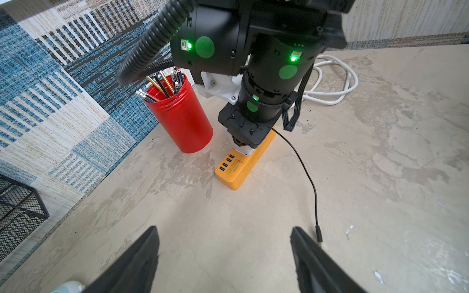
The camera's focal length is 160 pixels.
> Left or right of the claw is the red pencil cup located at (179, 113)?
left
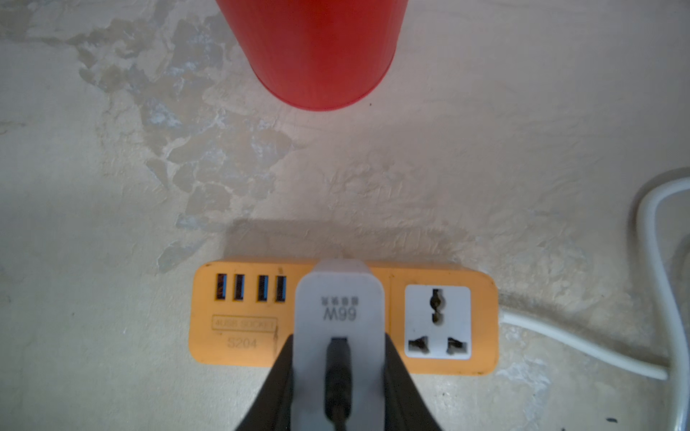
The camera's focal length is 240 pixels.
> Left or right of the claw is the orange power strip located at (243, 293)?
left
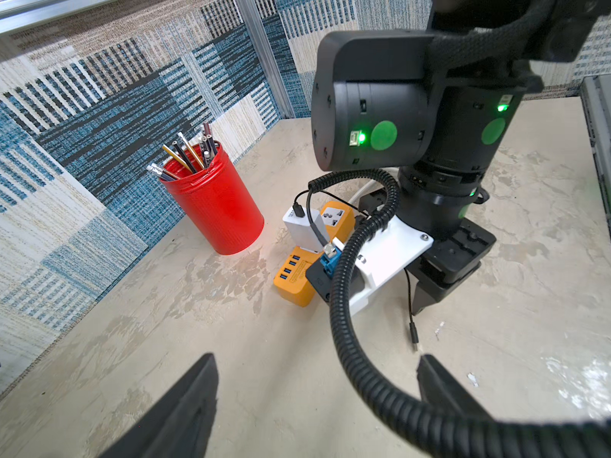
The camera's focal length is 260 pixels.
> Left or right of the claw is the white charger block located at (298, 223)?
left
